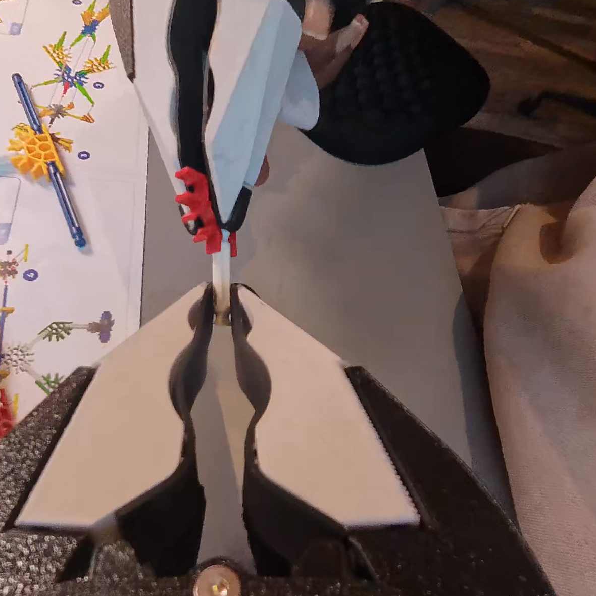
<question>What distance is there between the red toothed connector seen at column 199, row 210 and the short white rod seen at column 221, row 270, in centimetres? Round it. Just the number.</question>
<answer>2</answer>
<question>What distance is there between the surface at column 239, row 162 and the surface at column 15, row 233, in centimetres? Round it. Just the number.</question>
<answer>13</answer>
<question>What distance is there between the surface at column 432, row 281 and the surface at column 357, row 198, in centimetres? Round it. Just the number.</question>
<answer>7</answer>
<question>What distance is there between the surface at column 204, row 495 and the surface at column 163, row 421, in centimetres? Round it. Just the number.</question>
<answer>10</answer>
